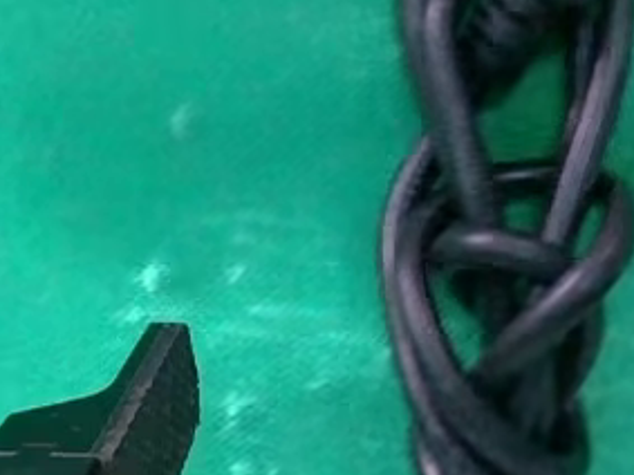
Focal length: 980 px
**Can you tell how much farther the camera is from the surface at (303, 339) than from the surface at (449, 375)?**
2.8 cm

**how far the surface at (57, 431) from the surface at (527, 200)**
9.1 cm

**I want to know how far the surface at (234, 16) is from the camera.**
18.4 cm

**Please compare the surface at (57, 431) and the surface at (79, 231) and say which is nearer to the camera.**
the surface at (57, 431)

